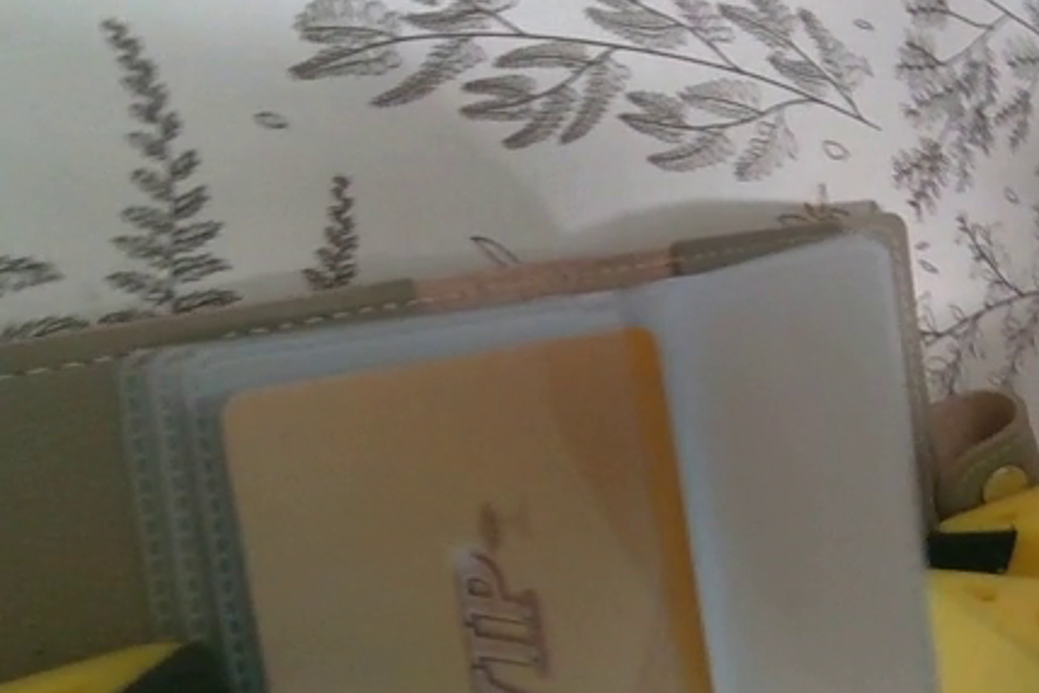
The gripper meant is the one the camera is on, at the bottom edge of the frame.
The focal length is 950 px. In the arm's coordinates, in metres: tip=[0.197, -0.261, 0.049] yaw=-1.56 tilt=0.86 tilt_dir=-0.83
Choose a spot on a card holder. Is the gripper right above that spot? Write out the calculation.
Card holder: at (1, 507)
Going straight down, the gripper lands at: (529, 644)
Offset right in the picture ≈ -0.052 m
Offset up in the picture ≈ 0.020 m
Picture right, in the arm's axes = (cos(yaw), sin(yaw)) = (cos(-1.56), sin(-1.56)) = (0.011, -1.000)
Picture up, in the arm's axes = (-sin(yaw), cos(yaw)) = (1.000, 0.011)
Move = offset right · picture right + offset up · picture up = -0.052 · (0.011, -1.000) + 0.020 · (1.000, 0.011) = (0.019, 0.052) m
Goal = tip + move = (0.197, -0.261) + (0.019, 0.052) = (0.216, -0.209) m
Distance to move = √(0.019² + 0.052²) = 0.055 m
Lined up (within 0.02 m)? 0.055 ≥ 0.02, so no
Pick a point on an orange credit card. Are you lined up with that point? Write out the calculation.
Orange credit card: at (473, 653)
Going straight down, the gripper lands at: (529, 644)
Offset right in the picture ≈ -0.008 m
Offset up in the picture ≈ 0.000 m
Picture right, in the arm's axes = (cos(yaw), sin(yaw)) = (cos(-1.56), sin(-1.56)) = (0.011, -1.000)
Picture up, in the arm's axes = (-sin(yaw), cos(yaw)) = (1.000, 0.011)
Move = offset right · picture right + offset up · picture up = -0.008 · (0.011, -1.000) + 0.000 · (1.000, 0.011) = (0.000, 0.008) m
Goal = tip + move = (0.197, -0.261) + (0.000, 0.008) = (0.197, -0.253) m
Distance to move = √(0.000² + 0.008²) = 0.008 m
Lined up (within 0.02 m)? 0.008 < 0.02, so yes
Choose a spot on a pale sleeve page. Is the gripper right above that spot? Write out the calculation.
Pale sleeve page: at (812, 556)
Going straight down, the gripper lands at: (529, 644)
Offset right in the picture ≈ 0.050 m
Offset up in the picture ≈ 0.005 m
Picture right, in the arm's axes = (cos(yaw), sin(yaw)) = (cos(-1.56), sin(-1.56)) = (0.011, -1.000)
Picture up, in the arm's axes = (-sin(yaw), cos(yaw)) = (1.000, 0.011)
Move = offset right · picture right + offset up · picture up = 0.050 · (0.011, -1.000) + 0.005 · (1.000, 0.011) = (0.006, -0.050) m
Goal = tip + move = (0.197, -0.261) + (0.006, -0.050) = (0.203, -0.311) m
Distance to move = √(0.006² + (-0.050)²) = 0.050 m
Lined up (within 0.02 m)? 0.050 ≥ 0.02, so no
